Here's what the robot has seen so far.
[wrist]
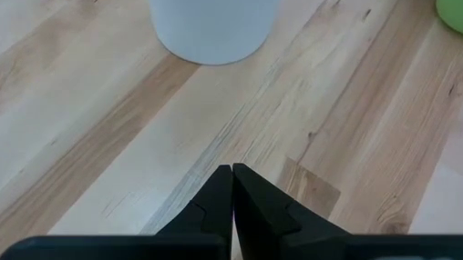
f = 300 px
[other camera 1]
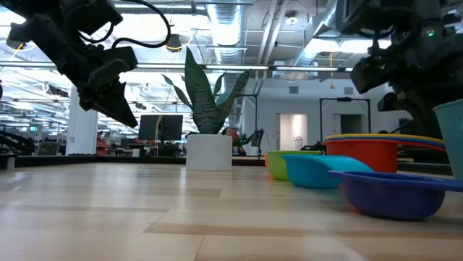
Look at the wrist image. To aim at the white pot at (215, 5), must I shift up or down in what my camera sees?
Up

